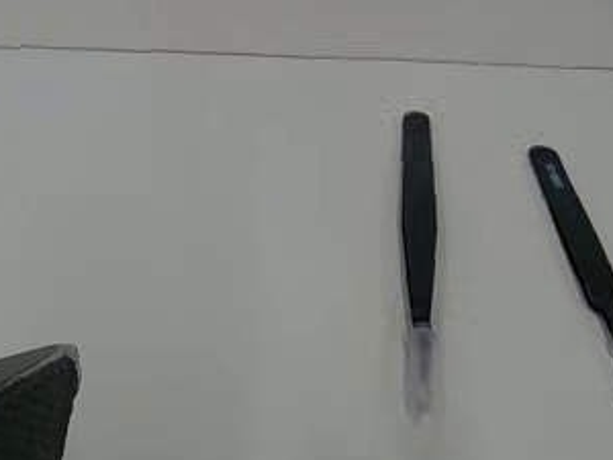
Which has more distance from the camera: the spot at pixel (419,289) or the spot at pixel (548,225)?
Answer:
The spot at pixel (548,225).
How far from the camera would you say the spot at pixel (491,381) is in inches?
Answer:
7.2 inches.
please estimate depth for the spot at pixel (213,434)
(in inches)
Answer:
6.5 inches.
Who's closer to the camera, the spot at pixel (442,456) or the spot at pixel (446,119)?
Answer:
The spot at pixel (442,456).
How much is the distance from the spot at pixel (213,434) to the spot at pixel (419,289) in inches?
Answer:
2.5 inches.
